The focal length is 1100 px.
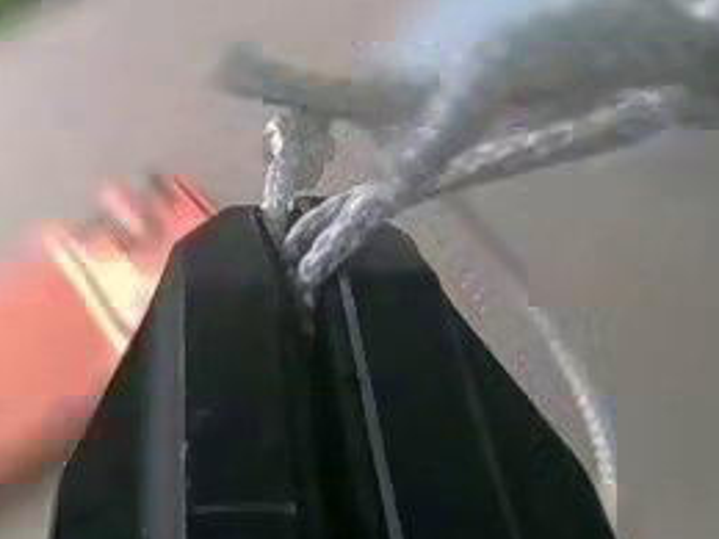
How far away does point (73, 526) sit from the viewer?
0.063m

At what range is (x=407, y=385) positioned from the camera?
0.072m

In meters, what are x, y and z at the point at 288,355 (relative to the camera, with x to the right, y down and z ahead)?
(-0.005, 0.006, 0.073)

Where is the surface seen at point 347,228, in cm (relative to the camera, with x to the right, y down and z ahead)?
(-0.1, -0.3, 8.7)

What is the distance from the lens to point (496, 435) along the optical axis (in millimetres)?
71

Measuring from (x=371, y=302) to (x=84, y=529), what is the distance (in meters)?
0.026

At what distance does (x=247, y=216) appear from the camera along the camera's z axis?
3.46 inches

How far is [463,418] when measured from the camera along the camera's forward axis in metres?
0.071

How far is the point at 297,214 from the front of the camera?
93 millimetres

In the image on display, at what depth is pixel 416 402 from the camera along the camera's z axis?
0.071m

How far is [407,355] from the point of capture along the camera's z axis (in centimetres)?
7.4

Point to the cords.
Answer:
[421,153]

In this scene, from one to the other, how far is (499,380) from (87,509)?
2.8 cm
